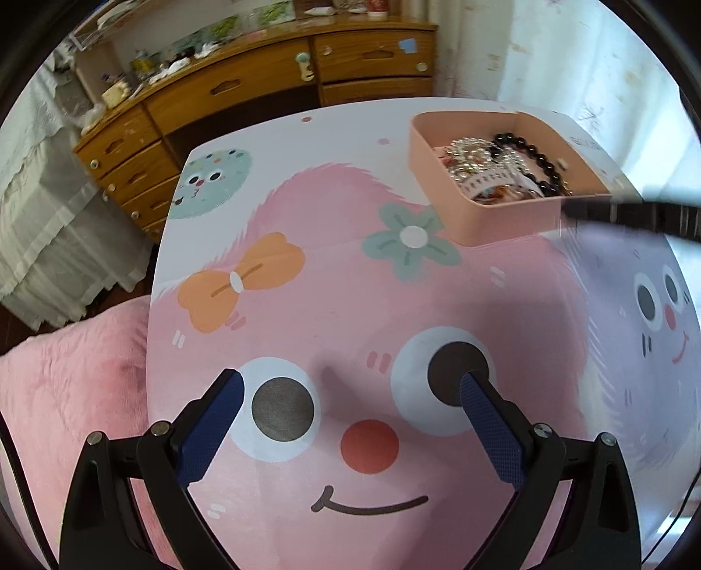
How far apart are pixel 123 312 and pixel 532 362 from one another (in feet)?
1.868

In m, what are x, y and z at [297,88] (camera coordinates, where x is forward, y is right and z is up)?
(0.565, -0.140, 0.571)

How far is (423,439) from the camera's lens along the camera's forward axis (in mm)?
139

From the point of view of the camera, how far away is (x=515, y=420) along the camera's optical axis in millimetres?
71

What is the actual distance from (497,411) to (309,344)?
0.394 ft

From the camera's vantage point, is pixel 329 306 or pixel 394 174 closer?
pixel 329 306

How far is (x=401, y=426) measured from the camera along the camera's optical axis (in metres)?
0.144

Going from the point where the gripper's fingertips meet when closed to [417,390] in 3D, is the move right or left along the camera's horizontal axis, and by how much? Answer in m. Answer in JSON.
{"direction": "right", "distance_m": 0.041}

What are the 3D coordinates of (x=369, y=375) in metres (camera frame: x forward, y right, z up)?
(0.158, 0.012, -0.047)

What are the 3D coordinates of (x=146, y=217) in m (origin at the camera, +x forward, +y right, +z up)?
(0.799, -0.790, 0.314)

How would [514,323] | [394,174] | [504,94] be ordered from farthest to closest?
[504,94]
[394,174]
[514,323]

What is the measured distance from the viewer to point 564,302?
0.161m

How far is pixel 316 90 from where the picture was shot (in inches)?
22.92

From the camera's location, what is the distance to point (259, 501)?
0.129m

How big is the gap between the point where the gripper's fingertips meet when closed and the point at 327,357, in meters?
0.037

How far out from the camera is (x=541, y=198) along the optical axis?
5.74 inches

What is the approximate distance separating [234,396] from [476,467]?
14.3cm

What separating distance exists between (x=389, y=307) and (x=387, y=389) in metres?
0.053

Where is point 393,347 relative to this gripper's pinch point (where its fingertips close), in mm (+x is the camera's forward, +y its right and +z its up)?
(33, 28, 4)

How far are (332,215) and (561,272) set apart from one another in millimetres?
198

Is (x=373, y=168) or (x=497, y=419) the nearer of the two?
(x=497, y=419)

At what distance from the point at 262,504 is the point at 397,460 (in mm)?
92

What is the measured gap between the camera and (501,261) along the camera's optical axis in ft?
0.592

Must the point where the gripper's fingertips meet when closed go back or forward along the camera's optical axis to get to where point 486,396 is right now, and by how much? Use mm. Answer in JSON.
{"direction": "back", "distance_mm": 44}

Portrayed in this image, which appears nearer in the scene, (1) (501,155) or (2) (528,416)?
(2) (528,416)

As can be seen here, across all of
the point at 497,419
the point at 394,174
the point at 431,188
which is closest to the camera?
the point at 497,419

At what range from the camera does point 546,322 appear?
15.8cm
